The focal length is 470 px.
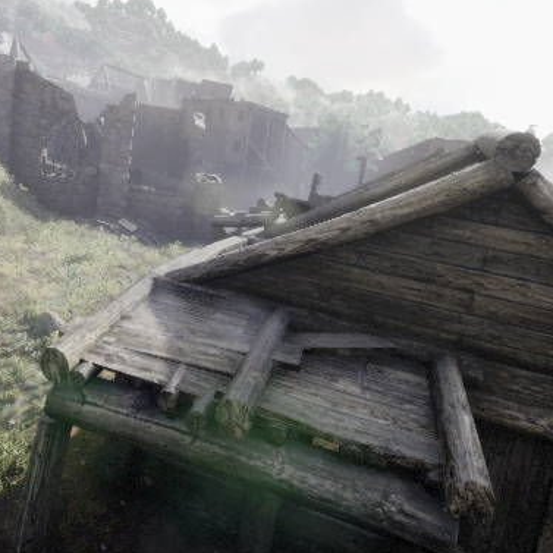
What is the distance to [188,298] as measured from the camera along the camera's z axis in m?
7.15

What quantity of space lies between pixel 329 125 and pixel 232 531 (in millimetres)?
59414

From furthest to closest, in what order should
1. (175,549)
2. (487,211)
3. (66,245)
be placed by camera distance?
(66,245) → (175,549) → (487,211)

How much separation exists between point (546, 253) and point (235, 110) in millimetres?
40093

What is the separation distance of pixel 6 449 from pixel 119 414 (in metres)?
4.08

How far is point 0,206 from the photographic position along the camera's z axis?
15.8 meters

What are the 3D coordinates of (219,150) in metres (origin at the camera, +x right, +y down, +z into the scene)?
(-5.57, -12.01, 43.44)

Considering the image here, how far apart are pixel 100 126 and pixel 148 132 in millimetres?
6440

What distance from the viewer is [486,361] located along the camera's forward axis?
6557 mm

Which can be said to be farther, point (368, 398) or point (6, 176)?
point (6, 176)

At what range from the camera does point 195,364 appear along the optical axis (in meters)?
5.63

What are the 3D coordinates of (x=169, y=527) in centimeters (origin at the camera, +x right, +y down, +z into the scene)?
(-175, 397, 754)

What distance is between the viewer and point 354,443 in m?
4.91

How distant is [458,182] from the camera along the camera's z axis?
5.82 metres

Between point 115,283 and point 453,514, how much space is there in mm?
12018

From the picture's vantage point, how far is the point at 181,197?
76.2 ft

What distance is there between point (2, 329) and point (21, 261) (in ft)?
13.8

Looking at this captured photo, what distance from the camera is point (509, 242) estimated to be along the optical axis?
6.08 m

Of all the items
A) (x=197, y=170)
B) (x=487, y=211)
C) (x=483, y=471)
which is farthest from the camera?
(x=197, y=170)

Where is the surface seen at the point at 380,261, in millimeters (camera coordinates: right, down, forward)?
(1362, -219, 6520)

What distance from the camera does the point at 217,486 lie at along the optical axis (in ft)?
24.6

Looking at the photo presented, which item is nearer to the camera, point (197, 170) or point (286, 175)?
point (197, 170)

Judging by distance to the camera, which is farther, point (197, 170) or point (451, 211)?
point (197, 170)
